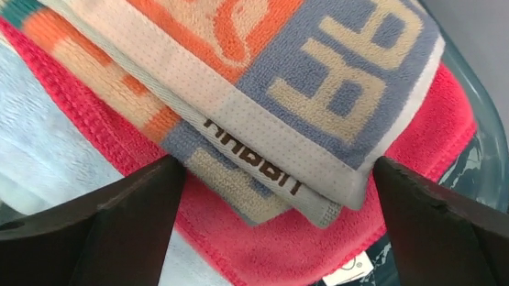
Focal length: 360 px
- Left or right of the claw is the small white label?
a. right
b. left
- a
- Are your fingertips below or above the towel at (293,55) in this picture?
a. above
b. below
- b
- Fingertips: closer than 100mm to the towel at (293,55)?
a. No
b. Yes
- b
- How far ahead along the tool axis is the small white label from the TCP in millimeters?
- 5mm
